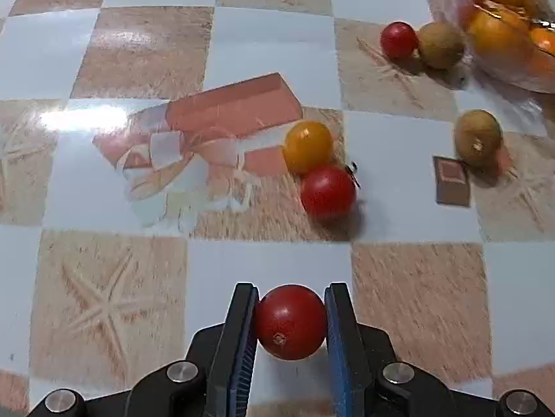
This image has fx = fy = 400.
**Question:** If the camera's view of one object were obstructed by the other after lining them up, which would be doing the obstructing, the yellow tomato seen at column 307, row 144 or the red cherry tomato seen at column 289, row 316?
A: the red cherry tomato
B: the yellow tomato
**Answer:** A

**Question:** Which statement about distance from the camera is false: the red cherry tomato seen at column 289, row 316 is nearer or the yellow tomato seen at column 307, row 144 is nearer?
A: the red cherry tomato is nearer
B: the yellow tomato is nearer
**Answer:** B

